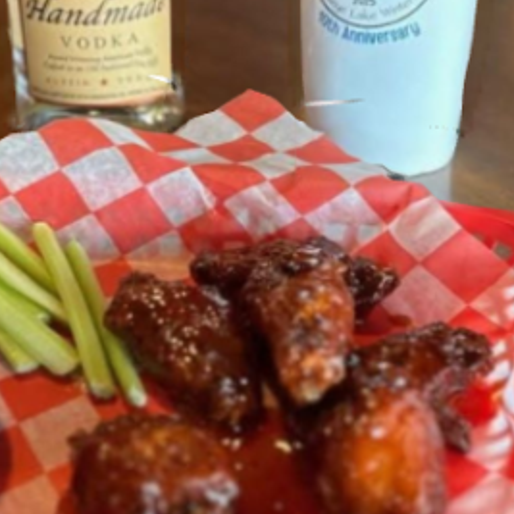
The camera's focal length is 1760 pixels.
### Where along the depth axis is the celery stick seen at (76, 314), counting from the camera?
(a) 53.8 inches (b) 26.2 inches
b

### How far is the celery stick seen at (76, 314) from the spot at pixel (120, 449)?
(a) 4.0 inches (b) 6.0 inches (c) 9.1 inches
a

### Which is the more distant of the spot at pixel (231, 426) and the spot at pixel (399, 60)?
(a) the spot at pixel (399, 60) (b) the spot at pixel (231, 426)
a

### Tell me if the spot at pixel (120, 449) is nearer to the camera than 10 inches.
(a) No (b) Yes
a

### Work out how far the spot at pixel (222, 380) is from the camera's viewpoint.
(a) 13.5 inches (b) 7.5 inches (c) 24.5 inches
c

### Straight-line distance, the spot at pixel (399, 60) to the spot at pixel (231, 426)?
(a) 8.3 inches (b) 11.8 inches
a

